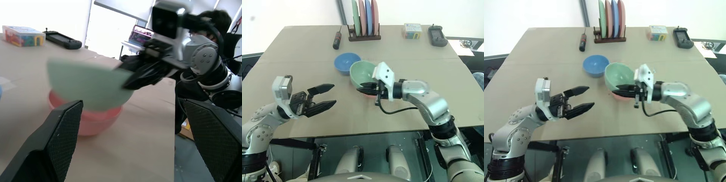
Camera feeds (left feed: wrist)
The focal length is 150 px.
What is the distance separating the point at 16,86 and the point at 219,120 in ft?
1.28

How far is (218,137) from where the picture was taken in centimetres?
6.7

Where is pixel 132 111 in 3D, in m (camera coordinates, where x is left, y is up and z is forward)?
(-0.027, -0.047, 0.367)

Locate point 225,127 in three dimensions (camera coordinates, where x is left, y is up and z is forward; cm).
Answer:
(-4.5, -1.5, 6.4)

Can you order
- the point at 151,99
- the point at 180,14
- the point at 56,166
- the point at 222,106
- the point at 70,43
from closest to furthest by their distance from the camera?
the point at 56,166, the point at 180,14, the point at 222,106, the point at 151,99, the point at 70,43

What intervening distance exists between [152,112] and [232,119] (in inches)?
12.73

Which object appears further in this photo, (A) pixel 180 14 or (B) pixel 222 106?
(B) pixel 222 106

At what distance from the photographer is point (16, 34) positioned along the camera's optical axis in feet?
1.84

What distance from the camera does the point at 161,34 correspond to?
20.1cm

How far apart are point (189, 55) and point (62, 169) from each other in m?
0.26

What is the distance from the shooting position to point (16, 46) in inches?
22.58

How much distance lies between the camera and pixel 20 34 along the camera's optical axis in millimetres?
555

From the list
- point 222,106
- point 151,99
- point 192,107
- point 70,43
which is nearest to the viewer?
point 192,107

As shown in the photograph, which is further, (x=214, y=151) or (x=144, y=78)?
(x=144, y=78)

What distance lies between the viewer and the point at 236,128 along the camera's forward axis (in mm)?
63

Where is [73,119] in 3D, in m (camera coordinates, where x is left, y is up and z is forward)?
(0.027, -0.015, 0.084)

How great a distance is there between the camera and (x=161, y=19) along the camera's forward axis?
0.611 ft

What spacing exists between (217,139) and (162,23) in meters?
0.16

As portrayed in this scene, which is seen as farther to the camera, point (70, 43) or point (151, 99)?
point (70, 43)

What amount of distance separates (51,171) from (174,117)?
0.36m

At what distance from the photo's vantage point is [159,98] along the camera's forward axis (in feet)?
1.57

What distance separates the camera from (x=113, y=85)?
0.18 m

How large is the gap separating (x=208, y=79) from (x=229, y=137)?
28.5 cm
